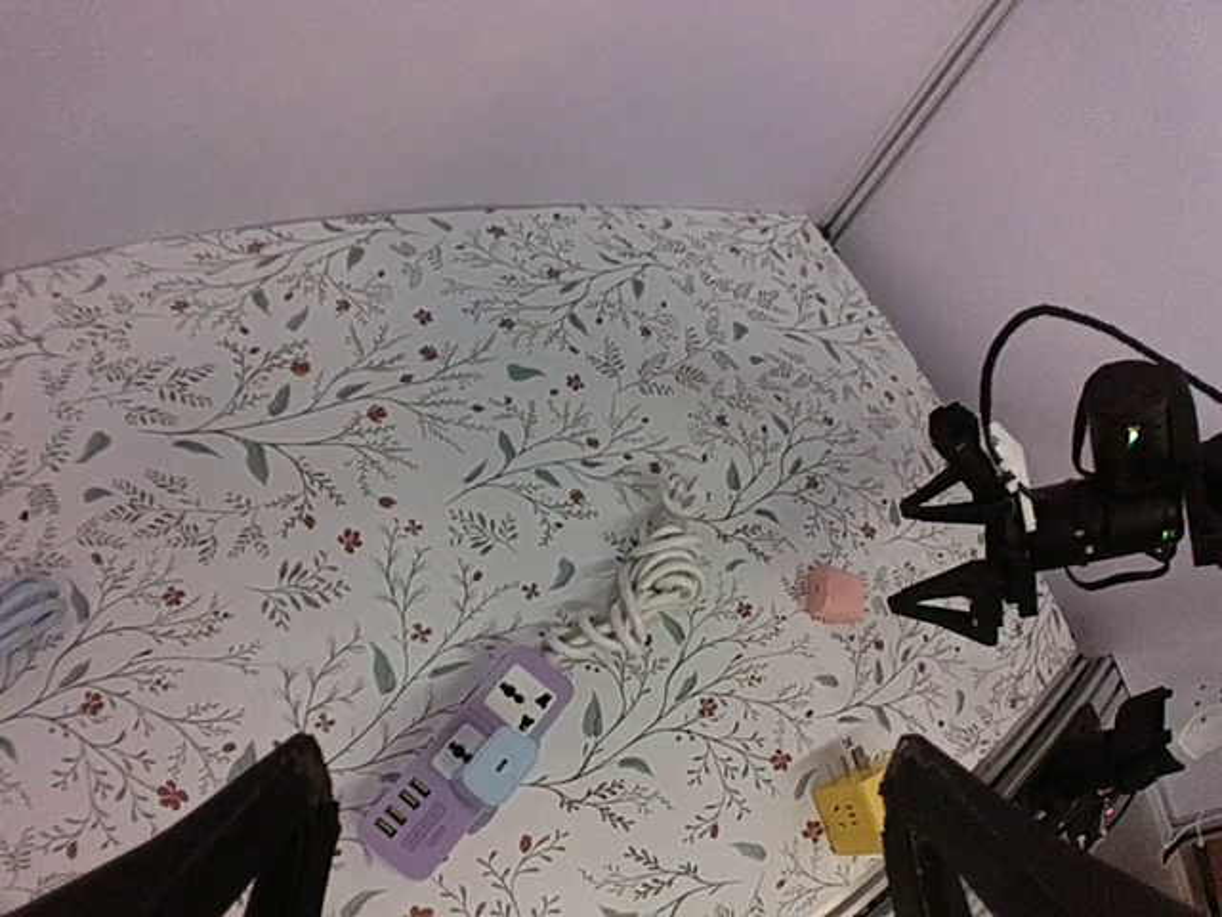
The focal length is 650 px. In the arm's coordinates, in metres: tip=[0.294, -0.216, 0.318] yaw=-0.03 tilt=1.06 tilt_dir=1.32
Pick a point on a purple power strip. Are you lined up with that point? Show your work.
Purple power strip: at (417, 822)
Where the gripper would land if lowered vertically: (418, 809)
Offset right in the picture ≈ 0.000 m
Offset up in the picture ≈ -0.008 m
Picture right, in the arm's axes = (cos(yaw), sin(yaw)) = (cos(-0.03), sin(-0.03)) = (1.000, -0.030)
Picture up, in the arm's axes = (-sin(yaw), cos(yaw)) = (0.030, 1.000)
Move = offset right × picture right + offset up × picture up = 0.000 × (1.000, -0.030) + (-0.008) × (0.030, 1.000) = (0.000, -0.008) m
Target = tip + move = (0.294, -0.216) + (0.000, -0.008) = (0.294, -0.224) m
Length of the move = √(0.000² + (-0.008)²) = 0.008 m
Lined up (within 0.02 m)? 0.008 < 0.02, so yes
